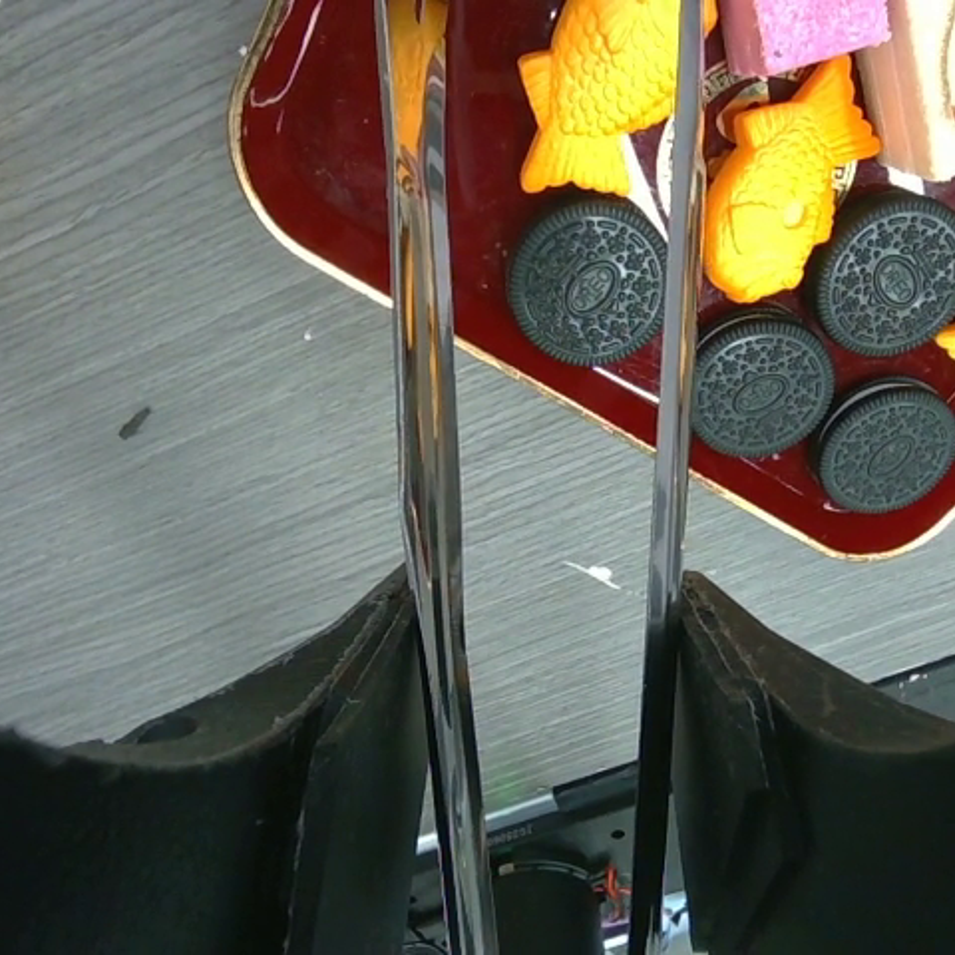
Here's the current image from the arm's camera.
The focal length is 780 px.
Question: Rejecting the object shown higher in the frame, which of the black round pastry near (589, 267) or the pink pastry near (774, 38) would be chosen?
Answer: The black round pastry.

Question: Would you disagree or agree with calling it a mistake to say the pink pastry near (774, 38) is left of the gripper from the camera's view?
Answer: Agree.

Question: Which way would you flick the pink pastry near (774, 38), left or right from the camera's view, to widen its gap to the black round pastry near (589, 267)?
Answer: Right.

